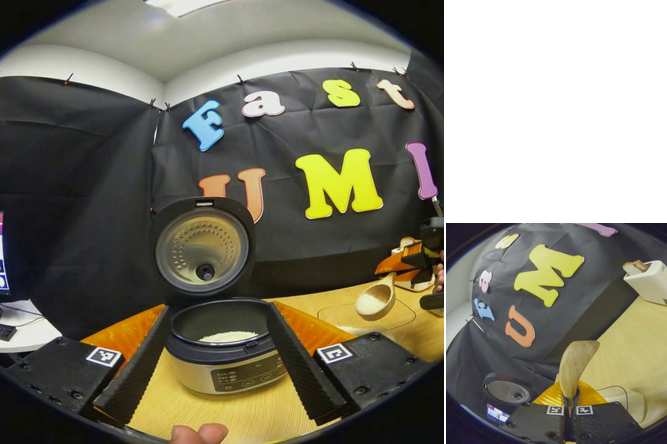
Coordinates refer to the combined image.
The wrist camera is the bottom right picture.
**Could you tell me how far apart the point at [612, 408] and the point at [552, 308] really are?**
56.2 cm.

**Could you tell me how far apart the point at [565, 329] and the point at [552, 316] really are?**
11.8 cm.

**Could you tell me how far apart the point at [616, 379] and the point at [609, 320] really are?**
36.8 cm.

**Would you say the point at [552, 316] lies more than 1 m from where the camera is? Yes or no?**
No.

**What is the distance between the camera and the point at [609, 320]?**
51.1 cm.

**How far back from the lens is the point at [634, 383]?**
19.4 cm.

